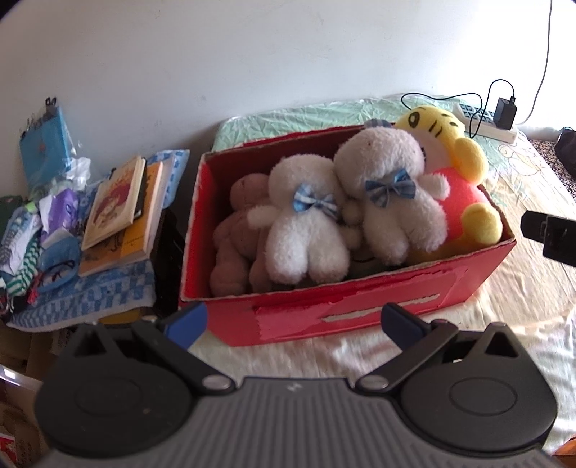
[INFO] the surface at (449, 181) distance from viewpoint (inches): 8.3
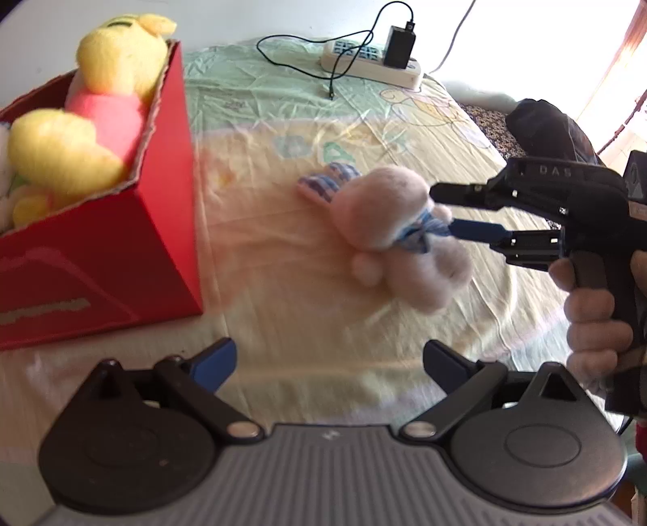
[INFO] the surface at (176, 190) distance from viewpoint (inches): 6.7
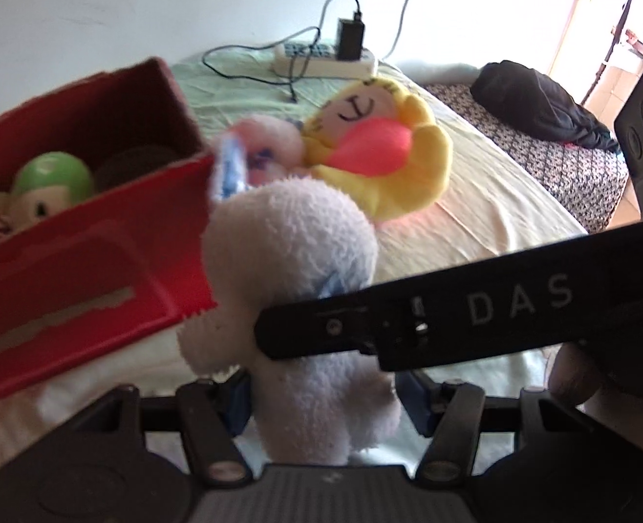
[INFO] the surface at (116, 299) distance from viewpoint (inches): 7.6
